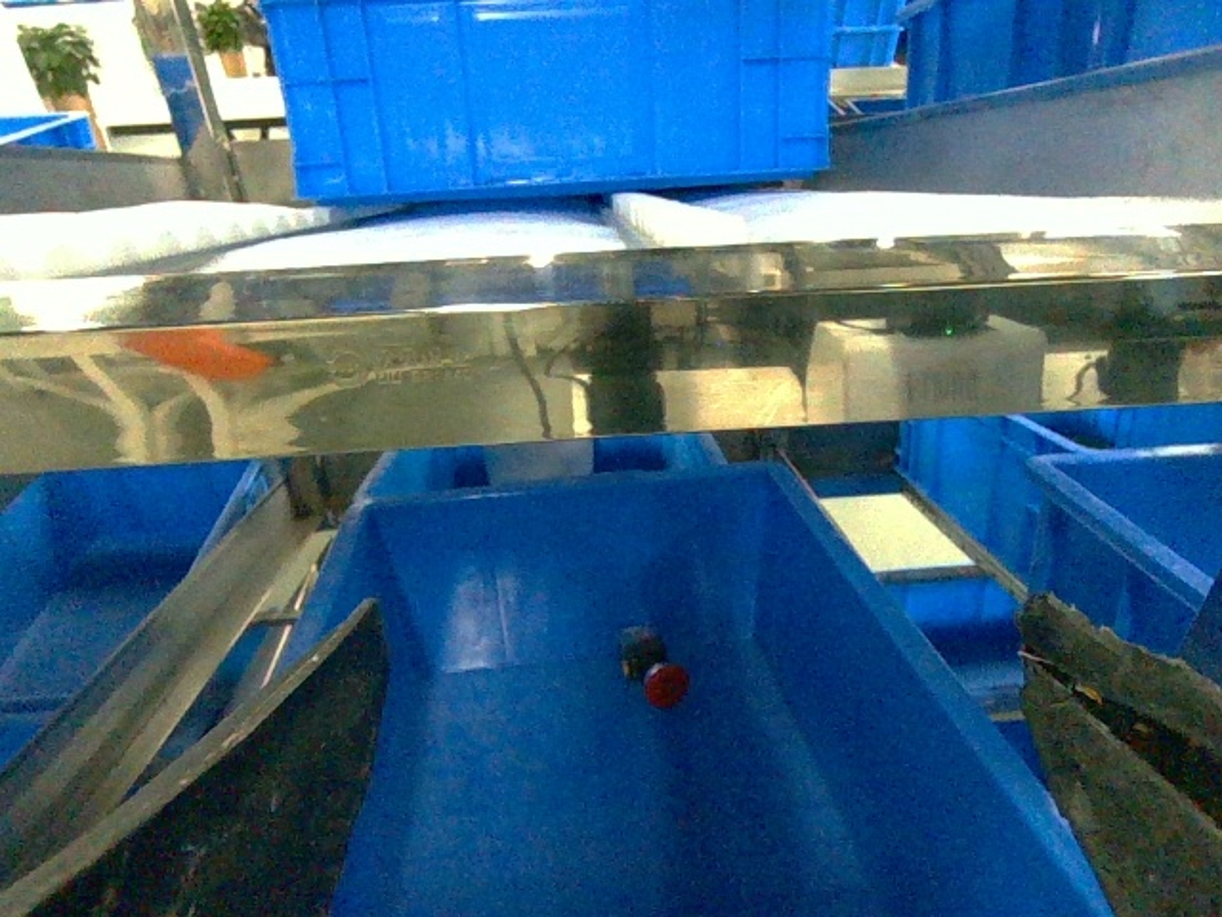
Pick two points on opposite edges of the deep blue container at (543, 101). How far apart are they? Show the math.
Physical size ≈ 38.3 cm
Opposite edges: (287, 101), (825, 101)
Size in the image = 825 - 287 = 538 px
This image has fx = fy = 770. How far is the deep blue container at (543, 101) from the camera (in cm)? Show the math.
Depth = focal length · physical size / size in the image = 770 · 38.3 / 538 = 54.8 cm
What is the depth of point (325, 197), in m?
0.58
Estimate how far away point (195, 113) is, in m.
0.83
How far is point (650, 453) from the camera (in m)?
0.87
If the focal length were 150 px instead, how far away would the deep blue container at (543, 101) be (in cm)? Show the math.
Depth = focal length · physical size / size in the image = 150 · 38.3 / 538 = 10.7 cm
